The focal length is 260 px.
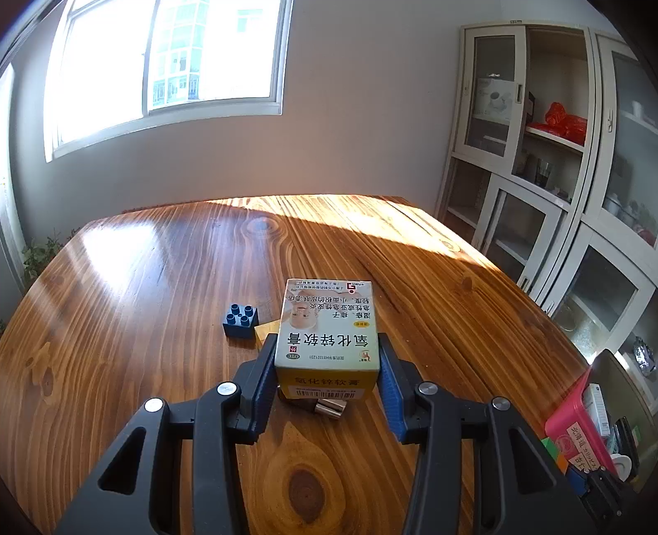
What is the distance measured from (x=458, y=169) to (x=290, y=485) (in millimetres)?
1601

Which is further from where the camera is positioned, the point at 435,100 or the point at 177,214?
the point at 435,100

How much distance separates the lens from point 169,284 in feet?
1.03

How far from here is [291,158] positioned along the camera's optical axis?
3.582ft

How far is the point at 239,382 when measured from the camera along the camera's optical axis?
0.267ft

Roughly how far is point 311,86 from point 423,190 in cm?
84.7

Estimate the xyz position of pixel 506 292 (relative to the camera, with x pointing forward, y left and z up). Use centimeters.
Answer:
(37.4, -31.7, -4.2)

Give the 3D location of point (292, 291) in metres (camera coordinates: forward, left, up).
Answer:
(0.121, 0.017, -0.012)

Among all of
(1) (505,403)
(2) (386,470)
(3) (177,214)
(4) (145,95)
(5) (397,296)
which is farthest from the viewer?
(4) (145,95)

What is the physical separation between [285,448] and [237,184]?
3.697 ft

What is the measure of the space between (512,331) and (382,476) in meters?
0.28

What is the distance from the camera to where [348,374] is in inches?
3.70

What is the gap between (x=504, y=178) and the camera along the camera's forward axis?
94.3cm

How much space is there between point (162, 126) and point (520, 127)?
63.07 inches

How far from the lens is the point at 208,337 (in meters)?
0.25

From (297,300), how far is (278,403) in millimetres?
134

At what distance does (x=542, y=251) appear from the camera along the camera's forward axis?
805 millimetres

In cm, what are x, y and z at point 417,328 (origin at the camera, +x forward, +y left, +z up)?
(29.2, -10.8, -7.3)

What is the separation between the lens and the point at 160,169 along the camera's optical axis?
0.91m

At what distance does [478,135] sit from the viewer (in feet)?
3.65

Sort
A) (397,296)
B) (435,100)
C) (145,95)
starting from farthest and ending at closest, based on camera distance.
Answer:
(435,100) > (145,95) > (397,296)

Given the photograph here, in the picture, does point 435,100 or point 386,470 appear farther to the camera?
point 435,100
